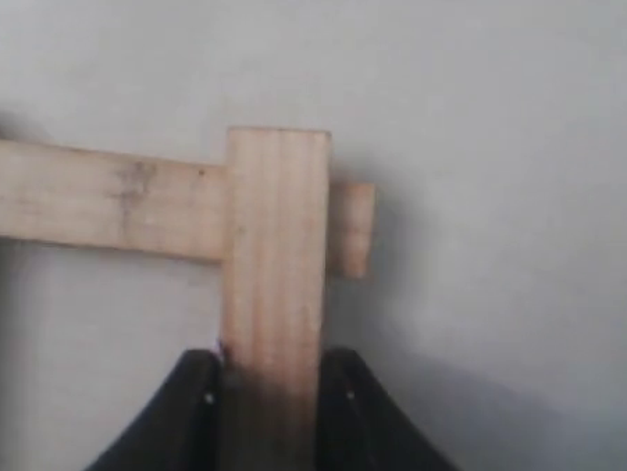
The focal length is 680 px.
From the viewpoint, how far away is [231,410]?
9.3 centimetres

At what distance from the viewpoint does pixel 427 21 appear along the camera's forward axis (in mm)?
134

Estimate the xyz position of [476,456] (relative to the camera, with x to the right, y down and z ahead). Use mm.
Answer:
(32, 44, 141)

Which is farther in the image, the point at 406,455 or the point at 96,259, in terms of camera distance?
the point at 96,259

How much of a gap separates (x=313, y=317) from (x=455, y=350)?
44mm

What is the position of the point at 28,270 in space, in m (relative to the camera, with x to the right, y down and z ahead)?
(-0.056, 0.007, 0.132)

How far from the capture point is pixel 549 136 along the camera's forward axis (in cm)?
14.0

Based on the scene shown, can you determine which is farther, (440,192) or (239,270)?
(440,192)

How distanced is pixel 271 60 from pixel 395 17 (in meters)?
0.025

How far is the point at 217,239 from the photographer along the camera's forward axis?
112mm

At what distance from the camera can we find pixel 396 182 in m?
0.136

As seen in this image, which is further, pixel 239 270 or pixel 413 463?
pixel 239 270

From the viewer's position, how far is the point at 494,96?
137 millimetres

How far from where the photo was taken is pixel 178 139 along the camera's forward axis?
13.3 cm

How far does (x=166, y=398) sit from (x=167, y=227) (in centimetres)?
3.0

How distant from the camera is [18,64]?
0.431ft

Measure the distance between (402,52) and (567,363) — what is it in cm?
7.0
